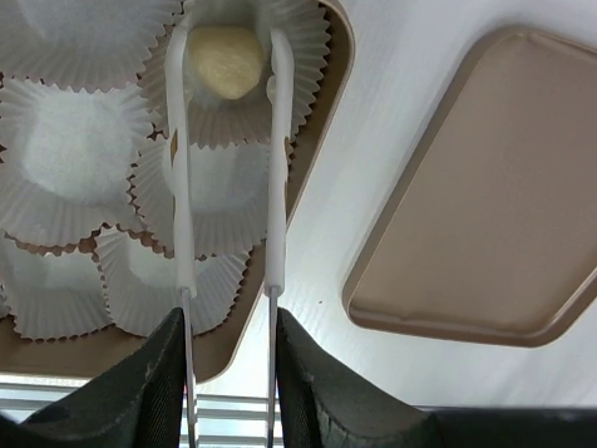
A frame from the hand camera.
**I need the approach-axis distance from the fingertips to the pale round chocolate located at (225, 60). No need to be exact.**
10 centimeters

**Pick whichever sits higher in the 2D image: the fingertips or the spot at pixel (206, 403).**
The fingertips

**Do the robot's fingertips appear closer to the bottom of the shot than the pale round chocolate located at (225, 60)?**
Yes

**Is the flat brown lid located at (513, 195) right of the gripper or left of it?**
Right

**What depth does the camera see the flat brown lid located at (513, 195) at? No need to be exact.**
29 centimeters

